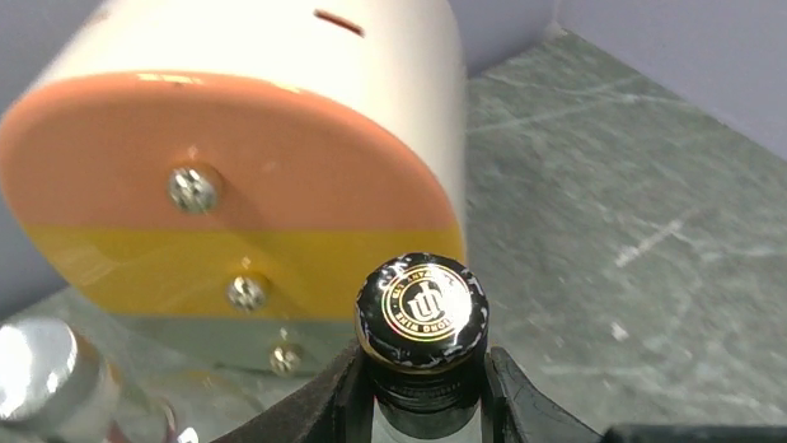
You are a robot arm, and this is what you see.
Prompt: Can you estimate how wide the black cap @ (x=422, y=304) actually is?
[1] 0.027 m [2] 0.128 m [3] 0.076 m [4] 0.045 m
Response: [1] 0.027 m

